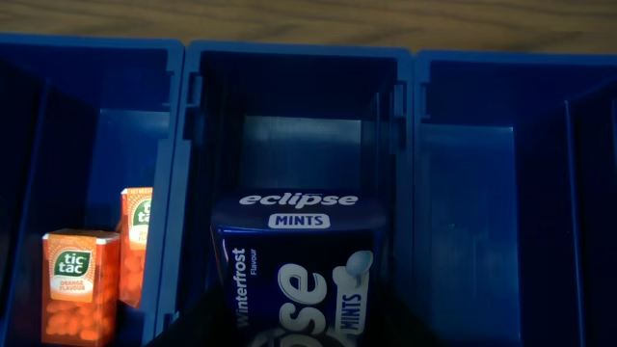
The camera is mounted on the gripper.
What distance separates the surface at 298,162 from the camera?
20.7 centimeters

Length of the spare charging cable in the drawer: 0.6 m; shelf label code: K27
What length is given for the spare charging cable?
0.6 m

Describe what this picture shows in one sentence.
Blue plastic bins sit side by side on a wooden surface, with two orange Tic Tac boxes in the left one, a dark blue Eclipse mints container in front of the middle one, and nothing visible in the right one.

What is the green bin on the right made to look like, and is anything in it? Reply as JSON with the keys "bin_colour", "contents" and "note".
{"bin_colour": "blue", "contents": "nothing visible", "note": "The bin on the right is blue, not green."}

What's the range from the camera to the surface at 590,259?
14.7 centimeters

